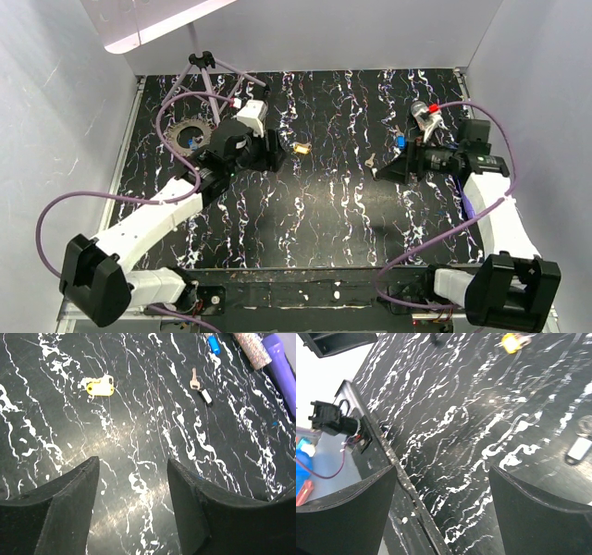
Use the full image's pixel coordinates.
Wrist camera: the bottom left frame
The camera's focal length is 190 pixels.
How far is the fingertip position from the silver key at pixel x=194, y=379?
Answer:
34.0 centimeters
What is the lateral distance, with direction, from the gripper tips to the blue-headed key at pixel x=212, y=343?
Answer:
18.8 centimeters to the right
What distance separates the yellow-headed key at pixel x=100, y=386 from the camera?
Answer:
35.1 centimeters
If I wanted my jaws lined up with the yellow-headed key at pixel x=100, y=386, how far would I slide sideways?
Answer:
6.3 centimeters to the left
fingertips to the blue-headed key at pixel x=212, y=343, forward component along the tool axis only?
Answer:
39.1 centimeters
